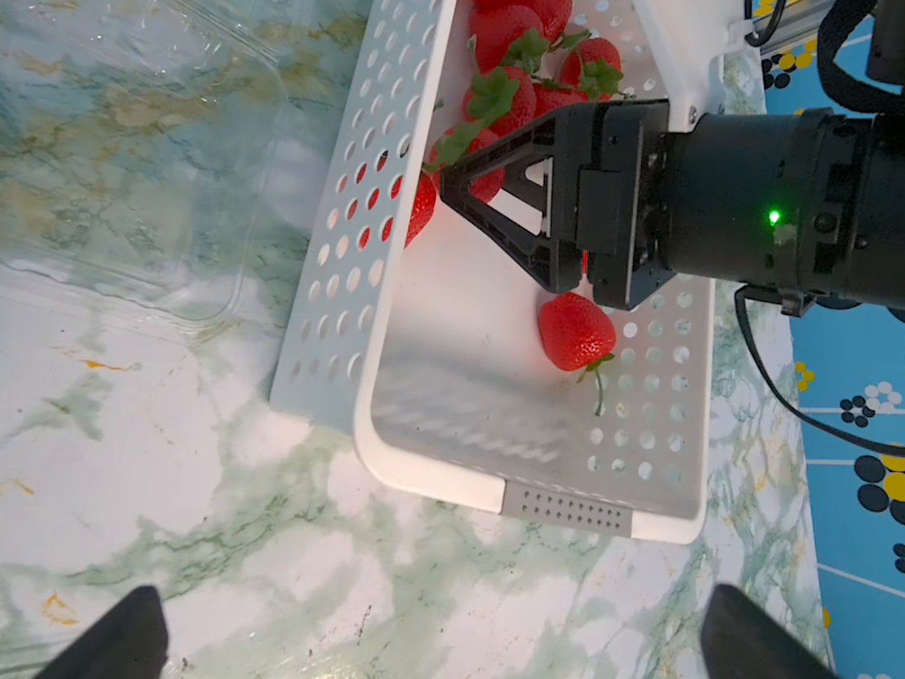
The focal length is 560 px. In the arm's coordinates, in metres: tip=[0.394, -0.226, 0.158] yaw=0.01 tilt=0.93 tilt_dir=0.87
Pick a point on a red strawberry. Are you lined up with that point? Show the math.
Red strawberry: pixel (510, 42)
Going straight down, the gripper lands at: (166, 512)
Gap right in the picture: about 0.146 m
Gap up in the picture: about 0.214 m
Picture right, in the arm's axes = (cos(yaw), sin(yaw)) = (cos(0.01), sin(0.01)) = (1.000, 0.010)
Picture up, in the arm's axes = (-sin(yaw), cos(yaw)) = (-0.010, 1.000)
Move = gap right * picture right + gap up * picture up = 0.146 * (1.000, 0.010) + 0.214 * (-0.010, 1.000) = (0.144, 0.215) m
New position = tip + move = (0.394, -0.226) + (0.144, 0.215) = (0.538, -0.011) m
Length of the move = sqrt(0.144^2 + 0.215^2) = 0.259 m
Lined up (within 0.02 m)? 0.259 >= 0.02, so no
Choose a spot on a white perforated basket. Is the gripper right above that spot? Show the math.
White perforated basket: pixel (416, 364)
Going straight down, the gripper lands at: (166, 512)
Gap right in the picture: about 0.112 m
Gap up in the picture: about 0.053 m
Picture right, in the arm's axes = (cos(yaw), sin(yaw)) = (cos(0.01), sin(0.01)) = (1.000, 0.010)
Picture up, in the arm's axes = (-sin(yaw), cos(yaw)) = (-0.010, 1.000)
Move = gap right * picture right + gap up * picture up = 0.112 * (1.000, 0.010) + 0.053 * (-0.010, 1.000) = (0.111, 0.054) m
New position = tip + move = (0.394, -0.226) + (0.111, 0.054) = (0.505, -0.172) m
Length of the move = sqrt(0.111^2 + 0.054^2) = 0.123 m
Lined up (within 0.02 m)? 0.123 >= 0.02, so no
